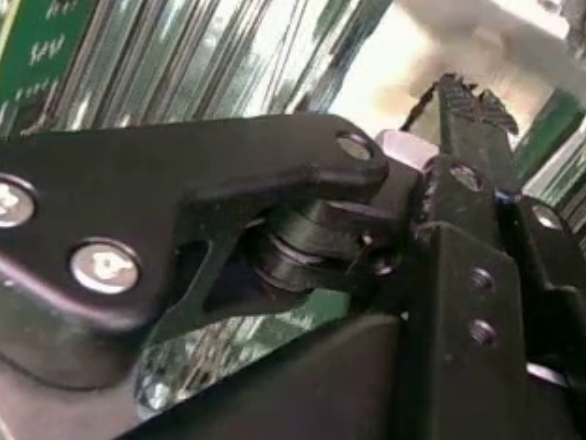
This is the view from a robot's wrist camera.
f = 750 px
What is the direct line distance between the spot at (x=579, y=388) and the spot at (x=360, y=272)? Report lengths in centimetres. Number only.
3.8
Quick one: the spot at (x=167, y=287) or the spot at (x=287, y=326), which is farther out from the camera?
spot at (x=287, y=326)
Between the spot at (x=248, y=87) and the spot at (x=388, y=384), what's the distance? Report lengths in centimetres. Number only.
11.3
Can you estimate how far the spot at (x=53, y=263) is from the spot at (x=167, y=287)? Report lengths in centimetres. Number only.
1.1
